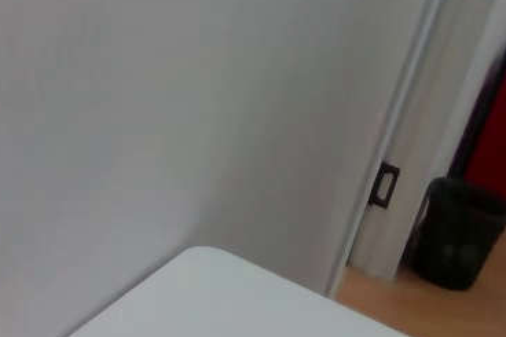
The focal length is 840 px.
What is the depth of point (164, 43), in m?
0.53
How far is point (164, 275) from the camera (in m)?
0.64
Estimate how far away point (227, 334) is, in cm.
58.6
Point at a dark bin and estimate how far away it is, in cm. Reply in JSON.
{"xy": [466, 219], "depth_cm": 236.7}
